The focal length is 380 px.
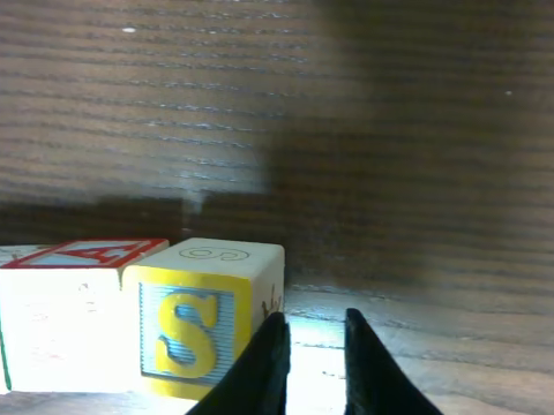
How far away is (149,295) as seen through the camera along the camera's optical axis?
0.275 ft

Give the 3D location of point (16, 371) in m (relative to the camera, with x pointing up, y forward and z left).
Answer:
(-0.038, 0.090, 0.059)

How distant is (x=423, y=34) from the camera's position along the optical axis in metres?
0.10

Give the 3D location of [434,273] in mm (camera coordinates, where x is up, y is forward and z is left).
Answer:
(-19, 106, -46)

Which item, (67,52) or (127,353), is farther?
(67,52)

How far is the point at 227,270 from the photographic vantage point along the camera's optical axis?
0.08 metres

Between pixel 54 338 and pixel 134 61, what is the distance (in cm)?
7.3

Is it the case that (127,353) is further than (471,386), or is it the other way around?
(471,386)

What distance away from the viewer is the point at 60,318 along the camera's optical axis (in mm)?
87

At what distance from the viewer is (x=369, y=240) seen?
107 mm

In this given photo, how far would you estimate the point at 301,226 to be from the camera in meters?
0.11

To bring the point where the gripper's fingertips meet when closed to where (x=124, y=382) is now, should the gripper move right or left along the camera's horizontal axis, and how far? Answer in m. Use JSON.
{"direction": "left", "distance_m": 0.042}

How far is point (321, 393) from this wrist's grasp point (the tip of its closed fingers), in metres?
0.03

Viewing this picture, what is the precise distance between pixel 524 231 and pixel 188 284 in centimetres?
9.2

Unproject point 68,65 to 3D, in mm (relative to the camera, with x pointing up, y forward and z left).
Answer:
(40, 109, 58)

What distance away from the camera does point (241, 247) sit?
0.345ft

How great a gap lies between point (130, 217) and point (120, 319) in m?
0.04

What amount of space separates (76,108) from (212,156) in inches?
1.62

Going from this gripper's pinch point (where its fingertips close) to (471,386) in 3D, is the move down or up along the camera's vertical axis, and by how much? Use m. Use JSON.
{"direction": "down", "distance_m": 0.021}

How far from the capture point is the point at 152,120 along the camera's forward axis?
10.9 cm

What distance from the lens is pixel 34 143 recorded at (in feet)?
0.37

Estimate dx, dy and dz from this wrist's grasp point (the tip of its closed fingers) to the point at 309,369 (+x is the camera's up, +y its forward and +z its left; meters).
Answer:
(-0.016, 0.021, -0.003)

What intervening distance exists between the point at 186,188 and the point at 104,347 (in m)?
0.05

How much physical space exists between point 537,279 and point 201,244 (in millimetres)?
97
